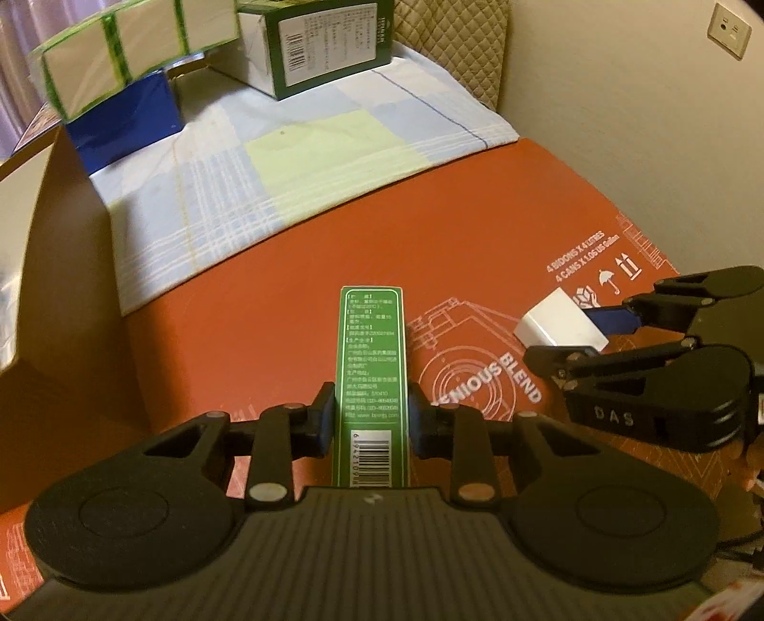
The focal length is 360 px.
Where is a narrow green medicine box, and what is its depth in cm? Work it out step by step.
Position in the image: (373, 368)
Edge pixels: (335, 386), (407, 386)
Span in the image = 407 - 335 = 72 px
Actual span ~ 3.0 cm
Distance = focal length * actual span / span in the image = 360 * 3.0 / 72 = 15.0 cm
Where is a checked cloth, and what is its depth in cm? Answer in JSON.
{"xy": [286, 158], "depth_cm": 31.7}
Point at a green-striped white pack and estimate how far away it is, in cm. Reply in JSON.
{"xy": [124, 48], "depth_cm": 23.1}
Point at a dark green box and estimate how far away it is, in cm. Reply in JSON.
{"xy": [324, 43], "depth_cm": 36.3}
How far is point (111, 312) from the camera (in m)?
0.204
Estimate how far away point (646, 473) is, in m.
0.053
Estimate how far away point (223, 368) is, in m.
0.209
